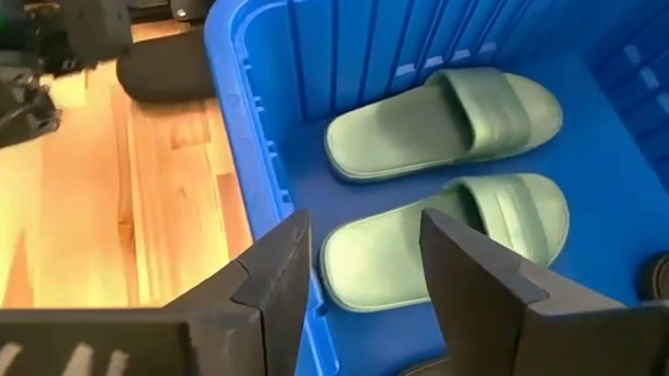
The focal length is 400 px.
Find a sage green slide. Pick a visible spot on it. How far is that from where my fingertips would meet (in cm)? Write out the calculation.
Where the fingertips would meet: at (371, 225), depth: about 10.9 cm
Sage green slide: at (481, 114), depth: about 38.2 cm
Forward = object depth - fingertip depth = 38.2 - 10.9 = 27.3 cm
Right of the fingertips: about 13.3 cm
Down from the fingertips: about -6.0 cm
Total distance = sqrt(forward^2 + right^2 + down^2) = sqrt(27.3^2 + 13.3^2 + (-6.0)^2) = 31.0 cm
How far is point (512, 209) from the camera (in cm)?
35.1
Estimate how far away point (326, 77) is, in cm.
37.0
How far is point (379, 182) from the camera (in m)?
0.417
